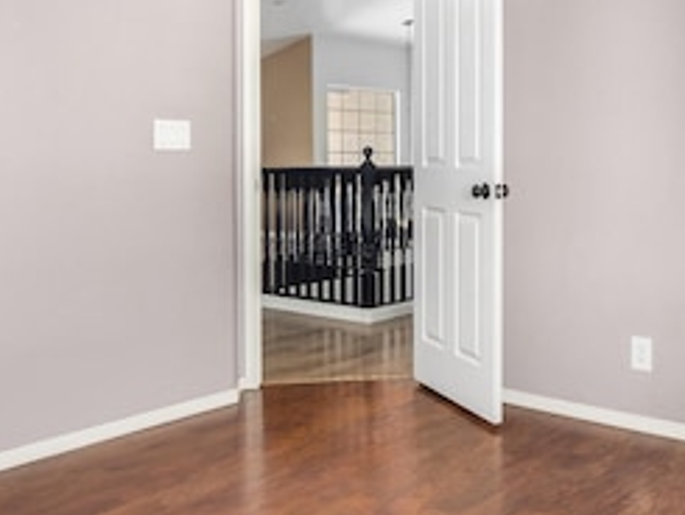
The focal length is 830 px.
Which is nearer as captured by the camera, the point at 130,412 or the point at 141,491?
the point at 141,491

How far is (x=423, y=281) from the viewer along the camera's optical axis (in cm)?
379

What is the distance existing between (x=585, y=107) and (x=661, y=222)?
55 cm

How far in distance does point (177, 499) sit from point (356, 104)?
26.6 ft

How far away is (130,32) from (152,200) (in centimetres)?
66

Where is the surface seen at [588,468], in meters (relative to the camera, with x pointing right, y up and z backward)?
(0.84, -0.70, -2.81)

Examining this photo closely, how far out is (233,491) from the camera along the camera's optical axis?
276cm

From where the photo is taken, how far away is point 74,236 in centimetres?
319

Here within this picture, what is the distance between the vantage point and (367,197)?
5625 millimetres

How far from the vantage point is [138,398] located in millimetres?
3457

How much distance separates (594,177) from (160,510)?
1.96 metres

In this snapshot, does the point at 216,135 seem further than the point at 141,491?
Yes

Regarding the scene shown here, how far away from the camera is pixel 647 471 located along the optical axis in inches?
109

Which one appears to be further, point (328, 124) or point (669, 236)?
point (328, 124)

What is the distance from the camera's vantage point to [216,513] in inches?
102

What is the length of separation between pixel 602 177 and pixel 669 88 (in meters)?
0.44

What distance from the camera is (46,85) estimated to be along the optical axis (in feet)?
10.1

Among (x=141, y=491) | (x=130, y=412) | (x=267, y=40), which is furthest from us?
(x=267, y=40)

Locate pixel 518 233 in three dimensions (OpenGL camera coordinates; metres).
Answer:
(0.77, 0.11, -3.51)

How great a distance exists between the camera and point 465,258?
343 cm

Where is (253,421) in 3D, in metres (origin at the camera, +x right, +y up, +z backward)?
(-0.34, -0.64, -3.50)

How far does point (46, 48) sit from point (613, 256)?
226 centimetres

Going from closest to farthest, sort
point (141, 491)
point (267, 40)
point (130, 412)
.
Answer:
point (141, 491)
point (130, 412)
point (267, 40)
